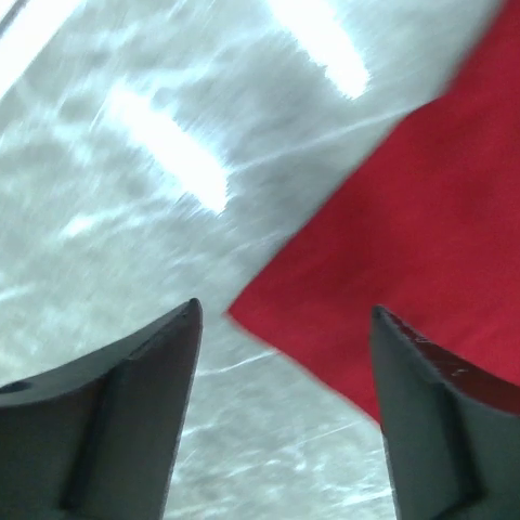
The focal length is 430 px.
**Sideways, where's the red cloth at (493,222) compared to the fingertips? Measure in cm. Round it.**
10 centimeters to the right

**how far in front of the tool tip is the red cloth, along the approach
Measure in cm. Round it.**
Approximately 7 centimeters

